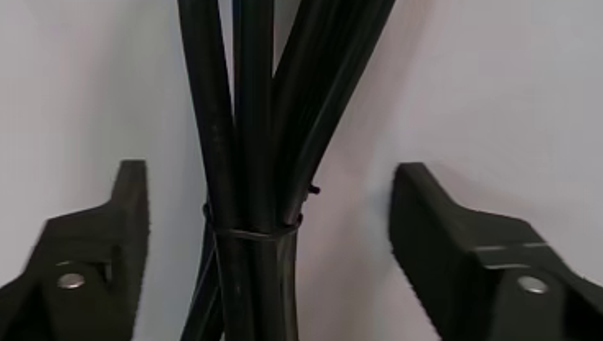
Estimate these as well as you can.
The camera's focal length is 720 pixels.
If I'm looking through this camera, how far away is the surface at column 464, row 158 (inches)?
About 6.9 in.
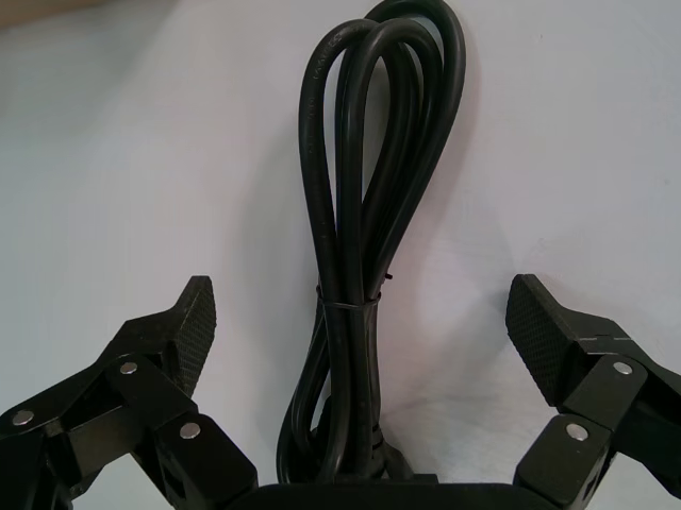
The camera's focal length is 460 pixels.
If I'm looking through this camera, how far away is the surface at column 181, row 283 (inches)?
About 9.1 in.
